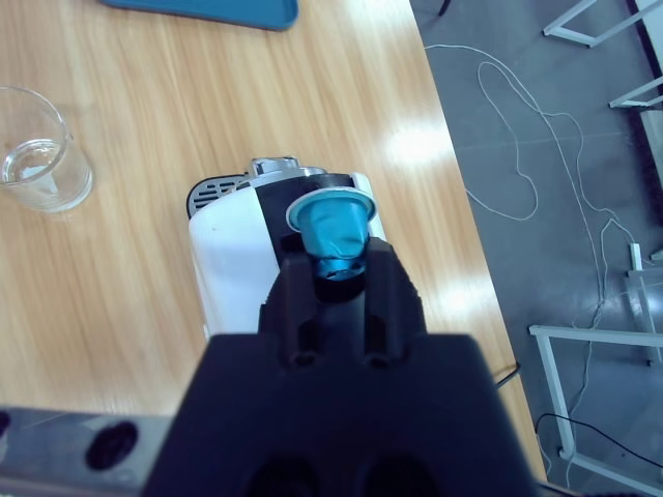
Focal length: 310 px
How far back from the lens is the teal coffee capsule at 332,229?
About 108 millimeters.

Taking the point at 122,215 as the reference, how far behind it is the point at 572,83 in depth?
About 1997 millimeters.

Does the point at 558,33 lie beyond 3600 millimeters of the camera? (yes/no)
No.

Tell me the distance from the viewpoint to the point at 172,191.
About 312 millimeters.

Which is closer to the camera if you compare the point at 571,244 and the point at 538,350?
The point at 538,350.

